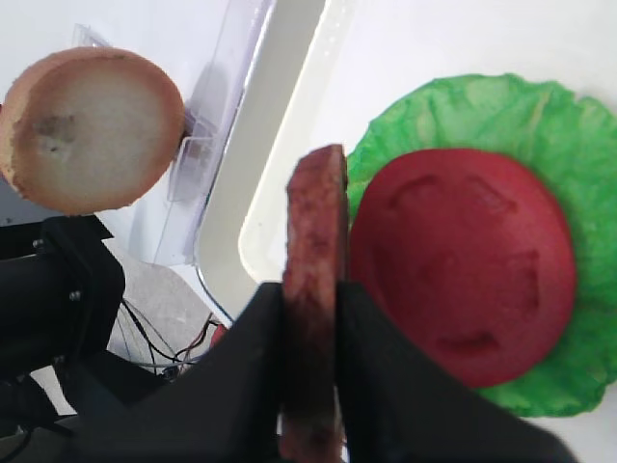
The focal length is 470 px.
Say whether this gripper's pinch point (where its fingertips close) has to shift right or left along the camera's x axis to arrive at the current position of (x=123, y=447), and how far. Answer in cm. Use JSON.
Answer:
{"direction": "left", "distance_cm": 2.1}

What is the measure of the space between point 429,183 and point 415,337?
0.185 feet

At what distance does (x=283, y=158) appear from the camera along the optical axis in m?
0.246

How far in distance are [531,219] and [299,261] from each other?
78 millimetres

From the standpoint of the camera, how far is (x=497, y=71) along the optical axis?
0.570ft

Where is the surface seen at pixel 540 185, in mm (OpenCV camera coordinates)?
(70, -9, 144)

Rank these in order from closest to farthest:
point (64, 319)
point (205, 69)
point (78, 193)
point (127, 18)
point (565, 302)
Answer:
point (565, 302), point (78, 193), point (205, 69), point (127, 18), point (64, 319)

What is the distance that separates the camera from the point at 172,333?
84.86 inches

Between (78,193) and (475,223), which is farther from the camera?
(78,193)

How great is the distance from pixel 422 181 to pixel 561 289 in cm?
5.4

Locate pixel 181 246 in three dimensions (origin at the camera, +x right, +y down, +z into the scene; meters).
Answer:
(-0.082, 0.019, 0.296)

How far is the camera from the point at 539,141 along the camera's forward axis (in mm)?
148

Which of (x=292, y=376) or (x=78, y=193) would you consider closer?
(x=292, y=376)

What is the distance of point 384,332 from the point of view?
91mm

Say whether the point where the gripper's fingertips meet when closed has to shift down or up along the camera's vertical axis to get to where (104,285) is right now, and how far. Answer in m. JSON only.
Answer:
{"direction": "down", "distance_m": 0.032}

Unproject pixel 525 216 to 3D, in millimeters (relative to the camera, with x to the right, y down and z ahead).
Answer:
(65, 0, 144)

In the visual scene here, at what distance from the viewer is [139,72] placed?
0.243 m

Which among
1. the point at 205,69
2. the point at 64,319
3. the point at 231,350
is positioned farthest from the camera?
the point at 64,319

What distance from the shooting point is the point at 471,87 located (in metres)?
0.159

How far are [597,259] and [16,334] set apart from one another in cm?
40.2

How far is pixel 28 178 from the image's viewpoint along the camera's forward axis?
232 millimetres

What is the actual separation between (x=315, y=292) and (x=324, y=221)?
0.67 inches

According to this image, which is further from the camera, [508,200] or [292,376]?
[508,200]

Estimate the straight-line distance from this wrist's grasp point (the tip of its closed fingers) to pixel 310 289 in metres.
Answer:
0.018

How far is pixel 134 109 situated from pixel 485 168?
0.610ft

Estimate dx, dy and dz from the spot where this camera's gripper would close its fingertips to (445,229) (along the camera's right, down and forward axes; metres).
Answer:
(0.046, -0.021, 0.038)

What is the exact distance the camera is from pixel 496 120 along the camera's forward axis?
0.155 metres
